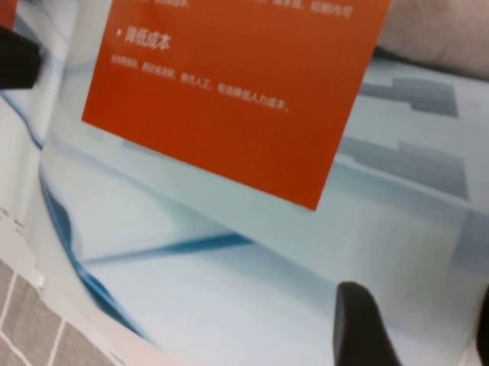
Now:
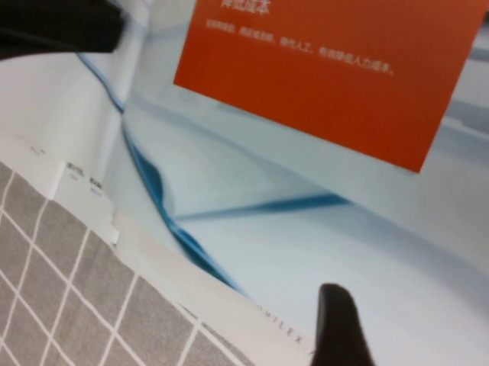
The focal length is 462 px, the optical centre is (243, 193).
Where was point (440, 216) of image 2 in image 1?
[342, 255]
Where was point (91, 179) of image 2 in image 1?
[15, 220]
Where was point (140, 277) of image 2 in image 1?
[67, 323]
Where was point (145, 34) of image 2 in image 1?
[63, 69]
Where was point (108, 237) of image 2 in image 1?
[35, 280]
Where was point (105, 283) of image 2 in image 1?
[33, 329]
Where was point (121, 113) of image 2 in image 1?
[40, 150]
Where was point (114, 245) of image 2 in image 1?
[41, 288]
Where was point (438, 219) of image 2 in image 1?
[340, 258]
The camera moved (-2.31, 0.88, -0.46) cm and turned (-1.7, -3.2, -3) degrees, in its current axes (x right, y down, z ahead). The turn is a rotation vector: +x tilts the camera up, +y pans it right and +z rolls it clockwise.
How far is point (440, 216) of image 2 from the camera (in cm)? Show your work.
Match in image 1: (342, 255)
Lens distortion: small
Without the rotation = (342, 255) rotated by (1.7, 3.2, 3) degrees = (366, 248)
Shift in x = 366 − 440 = -74 px
Pixels from centre = 366 − 243 = 123 px
Depth = (focal length × move right − pixels from centre × move ahead) / shift = (462 × (-2.31) − 123 × (-0.46)) / (-74) = (-1067.22 − (-56.58)) / (-74) = -1010.64 / (-74) = 13.7 cm
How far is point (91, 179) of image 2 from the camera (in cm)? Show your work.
Match in image 1: (15, 220)
Lens distortion: small
Without the rotation = (15, 220) rotated by (1.7, 3.2, 3) degrees = (46, 195)
Shift in x = 46 − 91 = -45 px
Pixels from centre = 46 − 243 = -197 px
Depth = (focal length × move right − pixels from centre × move ahead) / shift = (462 × (-2.31) − (-197) × (-0.46)) / (-45) = (-1067.22 − 90.62) / (-45) = -1157.84 / (-45) = 25.7 cm
